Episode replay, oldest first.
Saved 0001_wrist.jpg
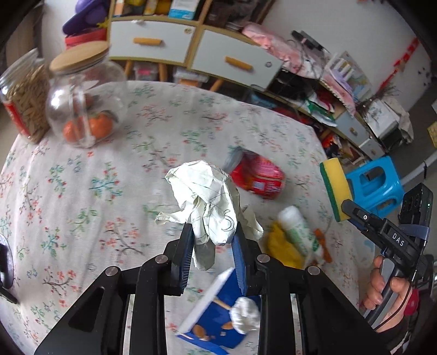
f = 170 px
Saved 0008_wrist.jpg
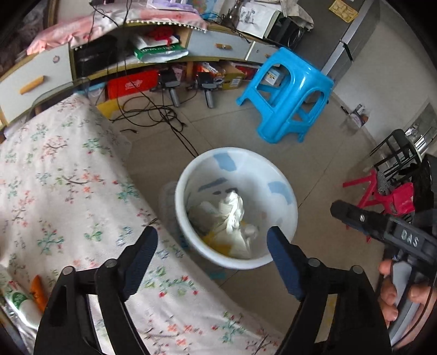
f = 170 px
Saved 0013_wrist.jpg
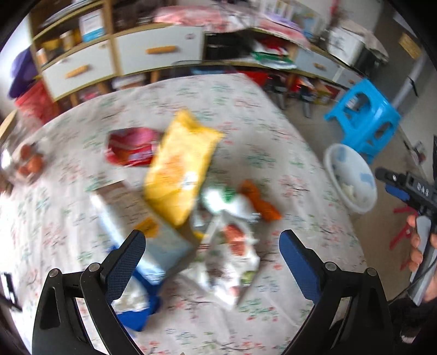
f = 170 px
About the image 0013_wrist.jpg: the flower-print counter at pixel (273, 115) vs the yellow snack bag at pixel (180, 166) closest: yellow snack bag
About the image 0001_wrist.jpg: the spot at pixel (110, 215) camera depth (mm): 163
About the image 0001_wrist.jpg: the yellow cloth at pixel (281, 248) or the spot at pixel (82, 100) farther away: yellow cloth at pixel (281, 248)
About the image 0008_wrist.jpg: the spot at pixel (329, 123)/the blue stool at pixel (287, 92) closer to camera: blue stool at pixel (287, 92)
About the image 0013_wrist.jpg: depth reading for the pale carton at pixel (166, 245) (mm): 153
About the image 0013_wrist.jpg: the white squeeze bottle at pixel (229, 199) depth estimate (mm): 180
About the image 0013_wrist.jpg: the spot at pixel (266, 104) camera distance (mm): 330
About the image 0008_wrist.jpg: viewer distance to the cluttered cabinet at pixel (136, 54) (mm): 525
